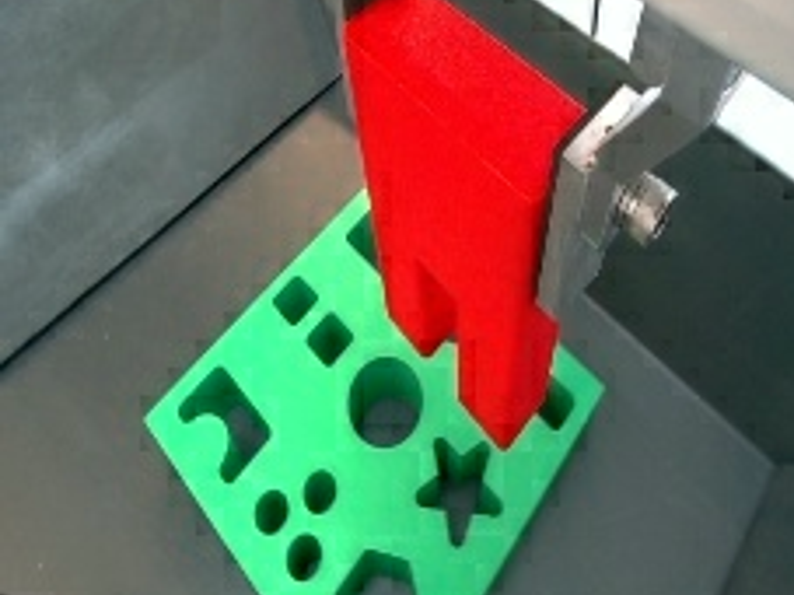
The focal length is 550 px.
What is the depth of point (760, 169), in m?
0.345
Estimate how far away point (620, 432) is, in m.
0.427
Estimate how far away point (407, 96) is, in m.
0.129
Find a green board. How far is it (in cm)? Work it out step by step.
Location: (341, 467)
Endpoints: (210, 346), (497, 570)
Size in the image = √((497 − 210)² + (570 − 346)²) = 364 px
Physical size ≈ 23.4 cm
Distance from the camera = focal length × physical size ÷ size in the image = 550 × 23.4 ÷ 364 = 35.4 cm
